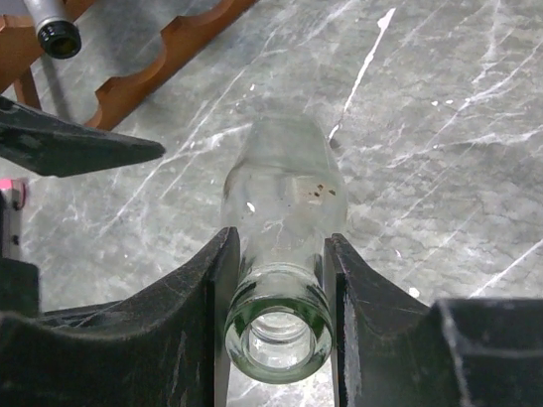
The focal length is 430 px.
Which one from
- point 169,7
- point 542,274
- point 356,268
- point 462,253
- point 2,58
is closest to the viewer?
point 356,268

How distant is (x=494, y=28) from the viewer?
0.313m

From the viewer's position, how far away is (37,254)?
0.514 m

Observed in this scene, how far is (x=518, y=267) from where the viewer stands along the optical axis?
0.275 meters

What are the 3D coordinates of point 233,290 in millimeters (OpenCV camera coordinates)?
(-11, 26, 132)

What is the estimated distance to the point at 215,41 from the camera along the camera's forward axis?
1.475 feet

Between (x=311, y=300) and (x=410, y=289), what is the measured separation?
20.9 centimetres

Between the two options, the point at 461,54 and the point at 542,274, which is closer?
the point at 542,274

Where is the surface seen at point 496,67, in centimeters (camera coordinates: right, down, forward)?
(16.9, -10.1, 30.7)

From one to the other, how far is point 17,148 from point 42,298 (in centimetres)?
32.5

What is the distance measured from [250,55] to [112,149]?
226mm

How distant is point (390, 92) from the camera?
0.343 m

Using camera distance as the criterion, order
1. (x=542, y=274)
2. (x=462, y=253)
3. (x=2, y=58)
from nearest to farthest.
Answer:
(x=542, y=274) < (x=462, y=253) < (x=2, y=58)

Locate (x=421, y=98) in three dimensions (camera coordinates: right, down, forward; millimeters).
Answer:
(119, -83, 330)

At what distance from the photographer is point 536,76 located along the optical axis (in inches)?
11.49

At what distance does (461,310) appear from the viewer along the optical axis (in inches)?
1.38

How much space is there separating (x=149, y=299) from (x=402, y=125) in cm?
28.7

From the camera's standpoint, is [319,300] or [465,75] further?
[465,75]

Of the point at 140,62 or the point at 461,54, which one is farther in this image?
the point at 140,62

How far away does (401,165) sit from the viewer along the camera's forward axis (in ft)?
1.073

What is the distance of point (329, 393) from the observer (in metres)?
0.319

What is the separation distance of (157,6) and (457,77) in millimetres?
359

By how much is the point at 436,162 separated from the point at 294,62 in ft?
0.542
